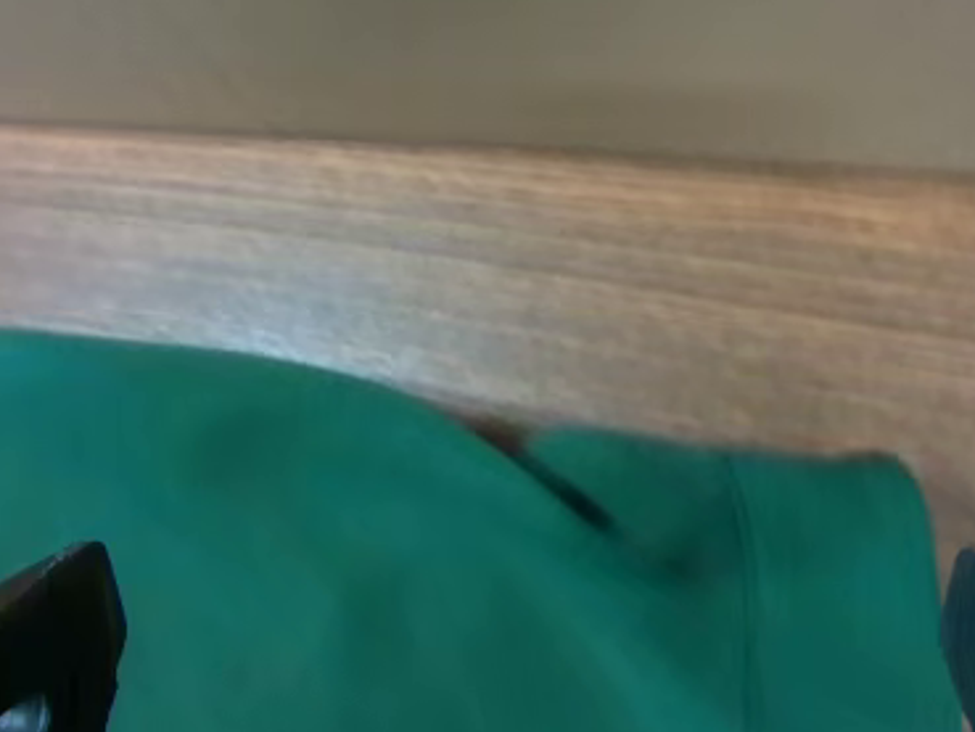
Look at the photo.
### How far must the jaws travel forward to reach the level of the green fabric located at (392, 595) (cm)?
About 9.0 cm.

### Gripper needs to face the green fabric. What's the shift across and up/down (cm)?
4.1 cm left, then 9.1 cm down.

